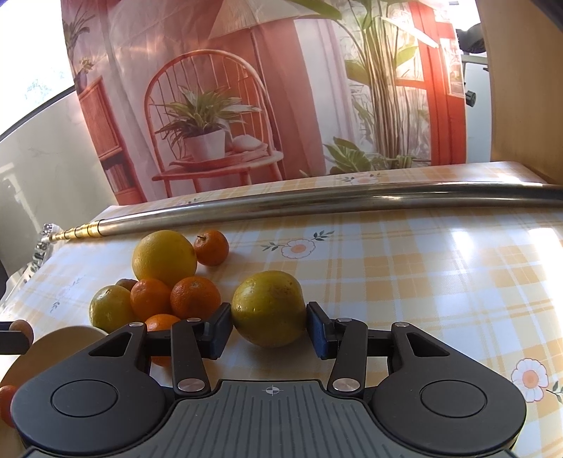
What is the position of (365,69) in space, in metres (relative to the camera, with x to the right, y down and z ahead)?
(0.220, -0.411, 0.481)

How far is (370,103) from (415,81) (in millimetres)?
129

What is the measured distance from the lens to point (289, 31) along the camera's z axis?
468mm

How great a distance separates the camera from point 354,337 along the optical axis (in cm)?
8.2

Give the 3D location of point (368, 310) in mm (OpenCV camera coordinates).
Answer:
(66, 43, 166)

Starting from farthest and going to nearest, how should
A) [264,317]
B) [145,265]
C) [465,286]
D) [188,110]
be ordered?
[188,110] → [145,265] → [465,286] → [264,317]

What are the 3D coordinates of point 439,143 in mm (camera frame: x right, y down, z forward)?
(416, -254, 515)

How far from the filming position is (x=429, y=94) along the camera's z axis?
457 mm

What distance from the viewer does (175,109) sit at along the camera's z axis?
66.8 centimetres

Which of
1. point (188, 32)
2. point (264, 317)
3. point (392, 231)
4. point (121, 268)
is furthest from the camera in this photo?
point (188, 32)

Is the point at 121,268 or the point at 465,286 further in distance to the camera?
the point at 121,268

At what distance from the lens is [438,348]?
0.222 feet

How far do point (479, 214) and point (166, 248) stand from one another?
1.014ft

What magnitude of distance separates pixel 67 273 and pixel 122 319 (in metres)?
0.25

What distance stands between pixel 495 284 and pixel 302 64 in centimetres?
60.3

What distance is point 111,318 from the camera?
0.18 m

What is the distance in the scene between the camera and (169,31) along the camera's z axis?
0.51 m

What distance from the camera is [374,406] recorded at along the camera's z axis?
0.05 m

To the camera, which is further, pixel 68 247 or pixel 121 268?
pixel 68 247

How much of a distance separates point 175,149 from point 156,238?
25.48 inches

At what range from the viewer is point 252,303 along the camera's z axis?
121 mm

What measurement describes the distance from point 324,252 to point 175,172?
2.378ft

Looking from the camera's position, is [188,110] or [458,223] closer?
[458,223]
